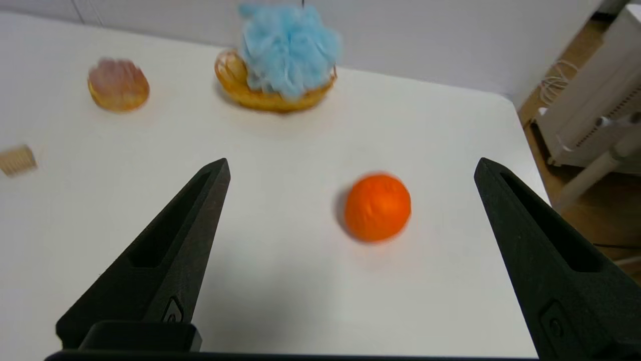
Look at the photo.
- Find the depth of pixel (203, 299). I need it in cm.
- ~32.8 centimeters
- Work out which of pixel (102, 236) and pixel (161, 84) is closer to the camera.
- pixel (102, 236)
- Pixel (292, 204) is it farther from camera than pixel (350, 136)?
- no
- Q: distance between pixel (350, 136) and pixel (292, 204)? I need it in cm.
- ~15.1 centimeters
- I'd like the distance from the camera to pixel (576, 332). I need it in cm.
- ~6.7 centimeters
